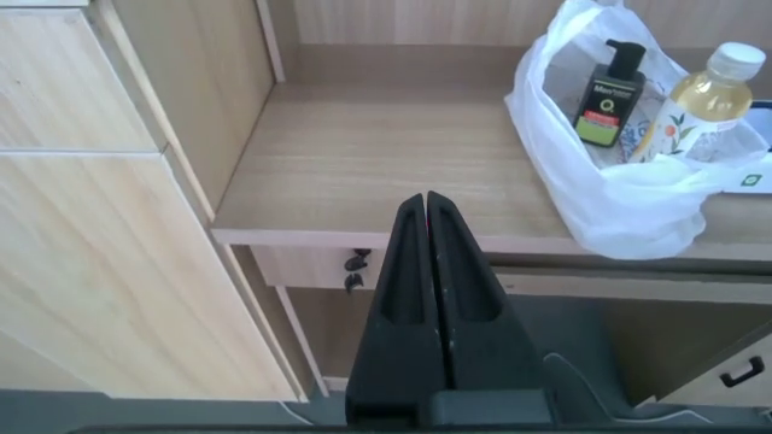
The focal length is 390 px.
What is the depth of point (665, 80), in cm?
47.9
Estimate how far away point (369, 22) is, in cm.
63.3
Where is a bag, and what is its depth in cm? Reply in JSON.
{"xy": [629, 204], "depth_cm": 34.7}
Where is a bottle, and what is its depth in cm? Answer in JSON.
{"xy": [708, 101], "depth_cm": 36.1}
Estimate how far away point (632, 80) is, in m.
0.444
